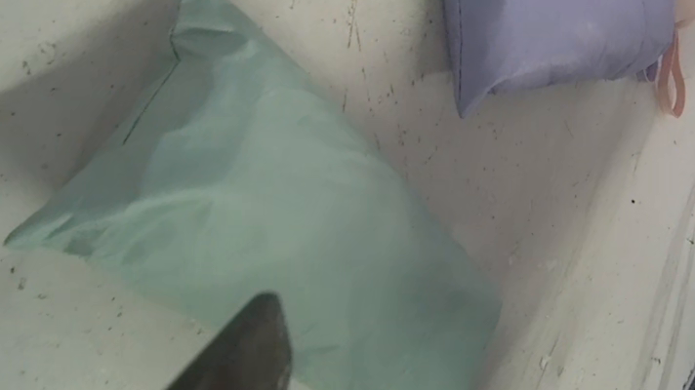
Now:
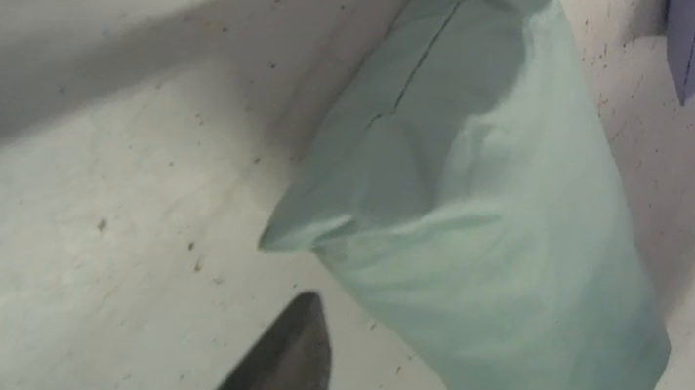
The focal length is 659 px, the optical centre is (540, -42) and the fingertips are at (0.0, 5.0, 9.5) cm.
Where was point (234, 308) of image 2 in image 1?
[60, 317]
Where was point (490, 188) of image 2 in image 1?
[191, 180]
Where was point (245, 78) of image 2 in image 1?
[36, 145]
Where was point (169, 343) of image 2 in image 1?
[6, 345]
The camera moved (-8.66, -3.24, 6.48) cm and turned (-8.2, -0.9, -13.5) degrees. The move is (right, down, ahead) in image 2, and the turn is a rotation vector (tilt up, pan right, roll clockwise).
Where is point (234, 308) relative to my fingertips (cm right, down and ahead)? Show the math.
Same point in image 1: (60, 317)
Lens distortion: small
With the camera's turn undone = (60, 317) rotated by (8.2, 0.9, 13.5) degrees = (45, 90)
Shift in y = 90 - 308 = -218 px
Pixels from centre = 90 - (-42) = 132 px
Depth = (focal length * move down - pixels from centre * move ahead) / shift = (659 * (-3.24) - 132 * 6.48) / (-218) = (-2135.16 - 855.36) / (-218) = -2990.52 / (-218) = 13.7 cm
Right of the camera ≈ -6.4 cm
Down from the camera ≈ 6.8 cm
Offset = (right, down, depth) - fingertips = (-6.4, 6.8, 13.7) - (0.0, 5.0, 9.5) = (-6.4, 1.8, 4.2) cm
If I closed now, would that point be between the fingertips? no
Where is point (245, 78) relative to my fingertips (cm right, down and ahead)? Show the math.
Same point in image 1: (36, 145)
Lens distortion: small
With the camera's turn undone = (36, 145) rotated by (8.2, 0.9, 13.5) degrees = (43, -71)
Shift in x = 43 - 245 = -202 px
Pixels from centre = 43 - 540 = -497 px
Depth = (focal length * move right - pixels from centre * move ahead) / shift = (659 * (-8.66) - (-497) * 6.48) / (-202) = (-5706.94 - (-3220.56)) / (-202) = -2486.38 / (-202) = 12.3 cm
Right of the camera = (x - centre x) * depth / focal length = (245 - 540) * 12.3 / 659 = -5.5 cm
Down from the camera = (y - centre y) * depth / focal length = (78 - (-42)) * 12.3 / 659 = 2.2 cm
Offset = (right, down, depth) - fingertips = (-5.5, 2.2, 12.3) - (0.0, 5.0, 9.5) = (-5.5, -2.8, 2.8) cm
If I closed now, would that point be between the fingertips? no
